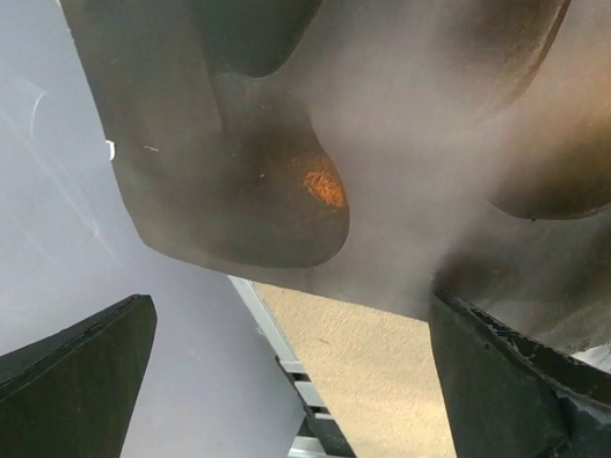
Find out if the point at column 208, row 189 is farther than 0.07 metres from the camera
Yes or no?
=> yes
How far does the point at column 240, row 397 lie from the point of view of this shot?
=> Looks like 0.254 metres.
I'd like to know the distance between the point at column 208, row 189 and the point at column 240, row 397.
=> Just about 0.141 metres.
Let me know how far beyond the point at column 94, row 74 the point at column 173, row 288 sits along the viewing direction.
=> That's about 0.078 metres.
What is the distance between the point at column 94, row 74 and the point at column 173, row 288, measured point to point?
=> roughly 0.104 metres
